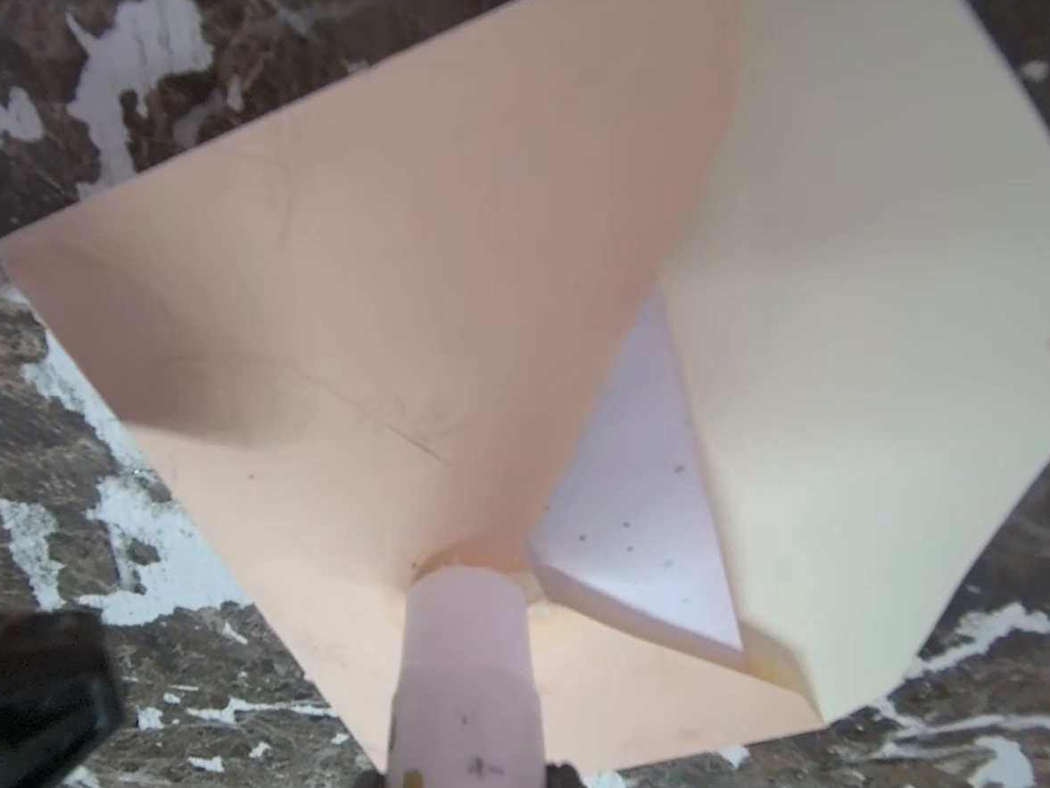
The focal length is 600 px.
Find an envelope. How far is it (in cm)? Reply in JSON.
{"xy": [674, 283], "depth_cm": 9.6}
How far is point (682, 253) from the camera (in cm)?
9.5
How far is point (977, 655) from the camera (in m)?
0.142
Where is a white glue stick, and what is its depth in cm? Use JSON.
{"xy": [467, 758], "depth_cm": 8.4}
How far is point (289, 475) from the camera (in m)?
0.111
